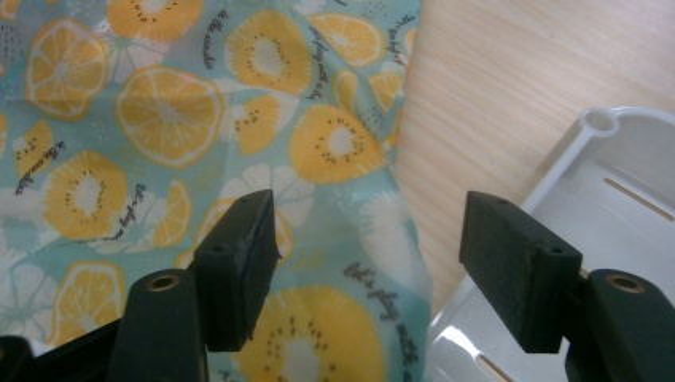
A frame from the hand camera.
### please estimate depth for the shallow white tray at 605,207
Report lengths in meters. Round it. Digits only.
0.18

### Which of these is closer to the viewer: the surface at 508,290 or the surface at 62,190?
surface at 508,290

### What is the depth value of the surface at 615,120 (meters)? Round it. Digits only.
0.16

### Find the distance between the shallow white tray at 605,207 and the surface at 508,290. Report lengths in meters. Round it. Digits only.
0.14

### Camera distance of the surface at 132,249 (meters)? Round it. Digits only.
0.16

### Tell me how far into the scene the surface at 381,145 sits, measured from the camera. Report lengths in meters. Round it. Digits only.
0.18

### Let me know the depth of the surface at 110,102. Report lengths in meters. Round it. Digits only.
0.17

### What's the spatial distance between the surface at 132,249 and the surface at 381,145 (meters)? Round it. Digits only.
0.13

